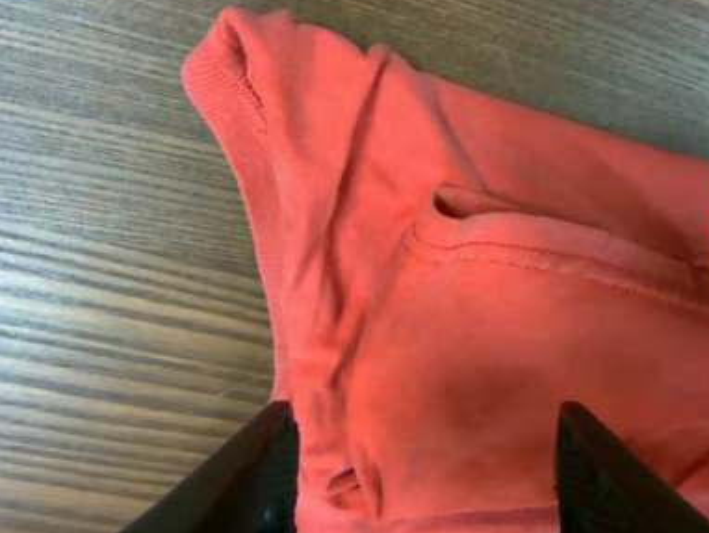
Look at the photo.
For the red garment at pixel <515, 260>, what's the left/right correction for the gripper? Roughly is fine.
Probably 26 mm to the right.

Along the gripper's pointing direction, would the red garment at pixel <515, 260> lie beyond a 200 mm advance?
No.

